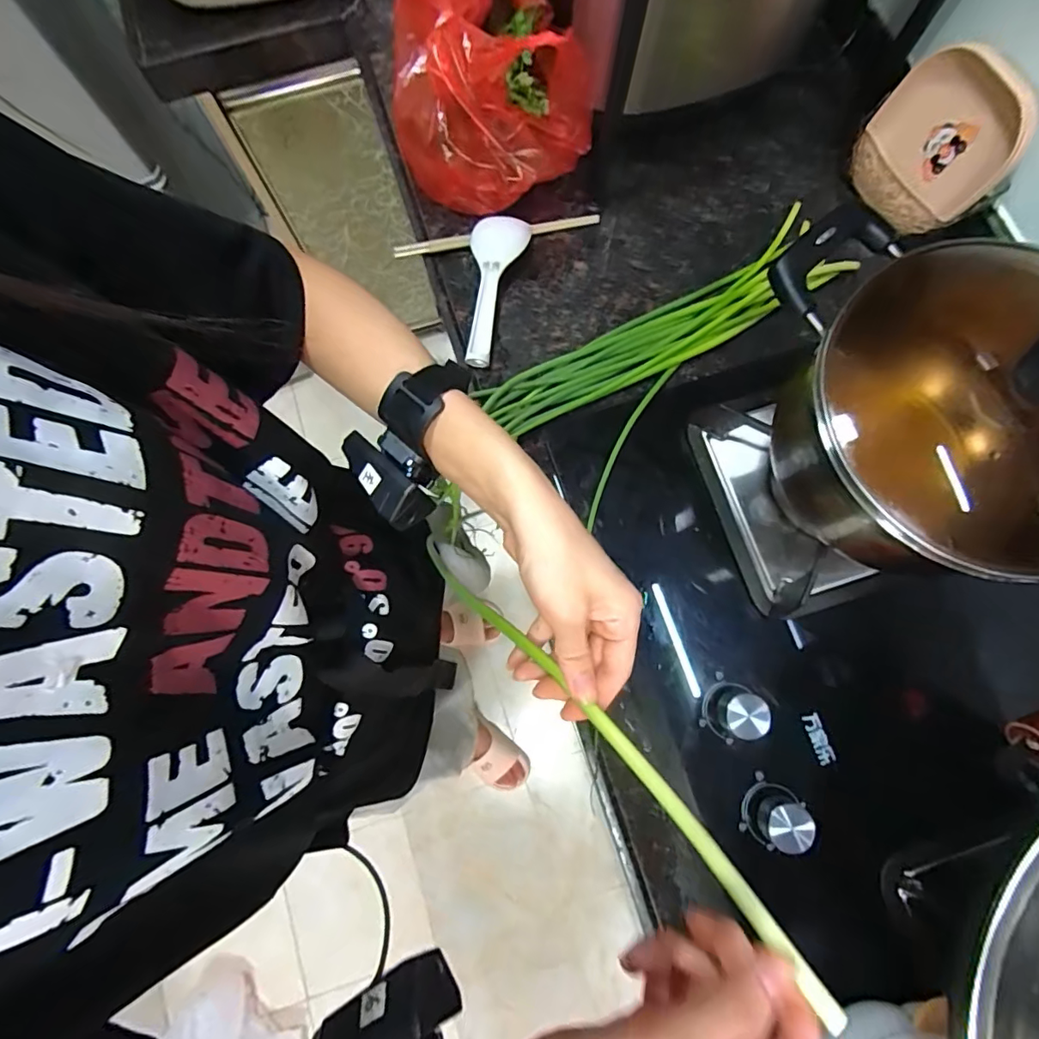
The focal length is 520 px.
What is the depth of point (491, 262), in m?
0.537
